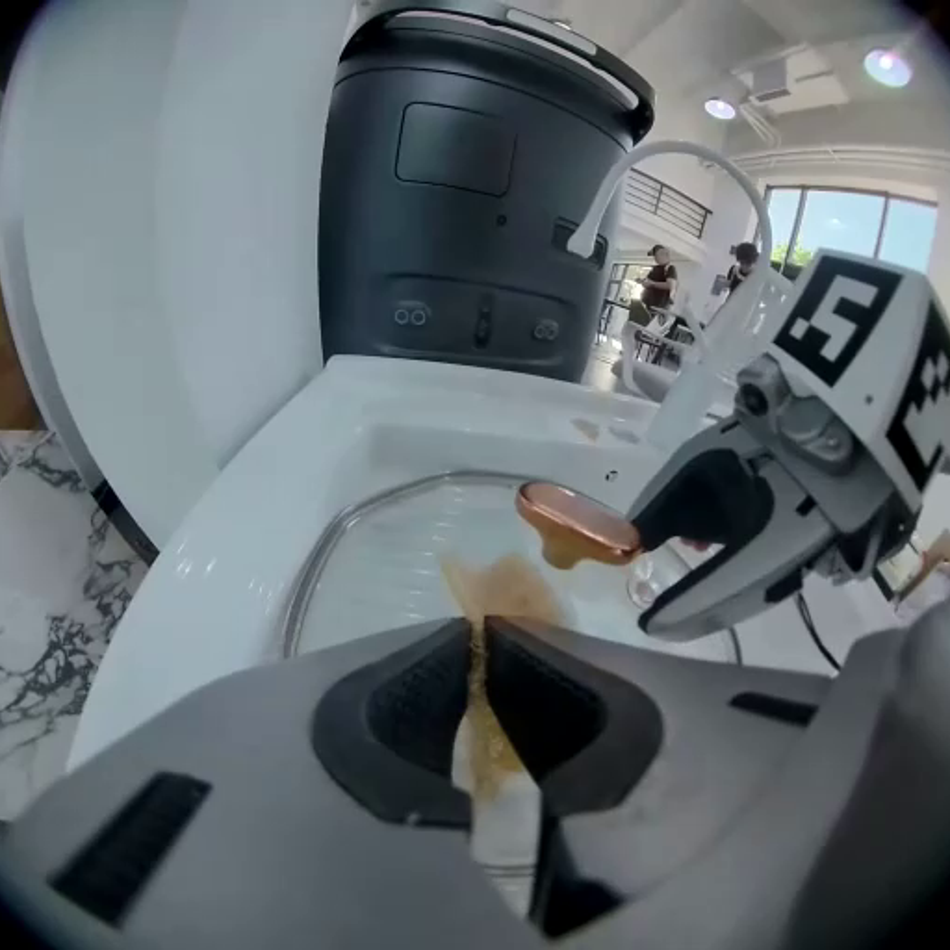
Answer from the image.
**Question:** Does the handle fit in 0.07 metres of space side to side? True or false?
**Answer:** True.

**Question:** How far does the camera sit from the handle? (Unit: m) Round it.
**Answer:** 0.14 metres.

